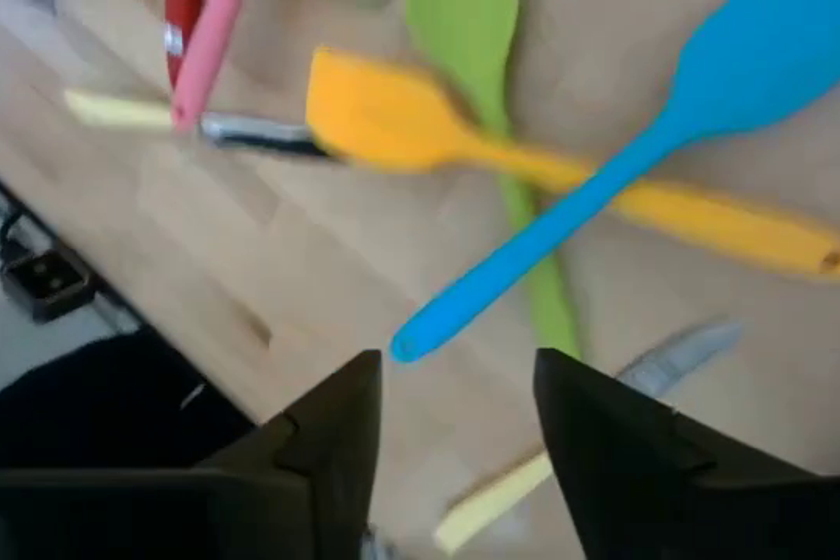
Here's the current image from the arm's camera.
Suppose the blue spatula at pixel (x=640, y=156) moved straight down the image without any sideways drift. Would it end up in the right half of the frame?

yes

Exchanging the blue spatula at pixel (x=640, y=156) with the green spoon at pixel (x=507, y=185), does the green spoon at pixel (x=507, y=185) travel toward the image's left or right side?

right

